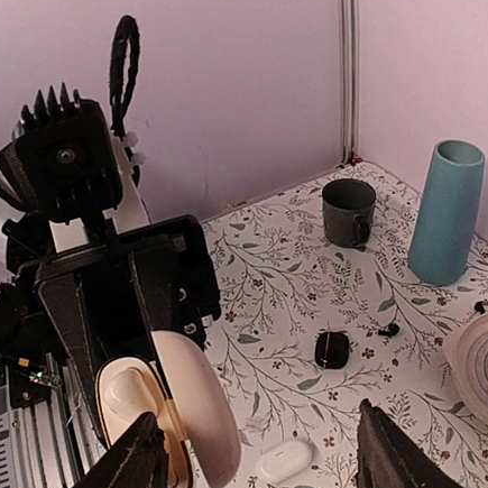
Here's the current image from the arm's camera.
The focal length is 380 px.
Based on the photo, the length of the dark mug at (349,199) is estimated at 117 millimeters.
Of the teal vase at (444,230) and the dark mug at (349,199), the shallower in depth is the teal vase.
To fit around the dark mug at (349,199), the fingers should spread 81 millimeters.
